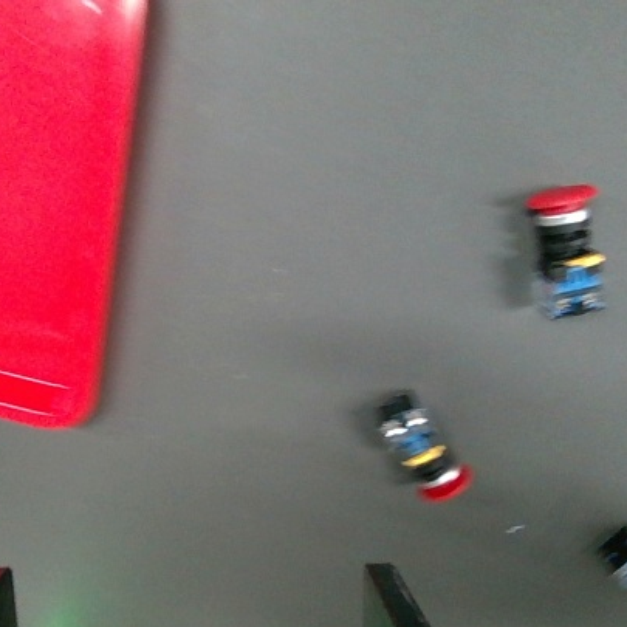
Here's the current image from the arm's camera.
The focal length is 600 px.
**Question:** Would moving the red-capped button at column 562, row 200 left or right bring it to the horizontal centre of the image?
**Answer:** left

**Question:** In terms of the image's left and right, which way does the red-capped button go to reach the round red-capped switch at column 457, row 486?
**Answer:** left

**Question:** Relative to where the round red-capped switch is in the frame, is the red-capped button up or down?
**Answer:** up

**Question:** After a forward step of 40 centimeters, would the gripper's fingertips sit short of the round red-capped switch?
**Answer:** No.

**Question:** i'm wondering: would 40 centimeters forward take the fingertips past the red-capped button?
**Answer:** Yes.

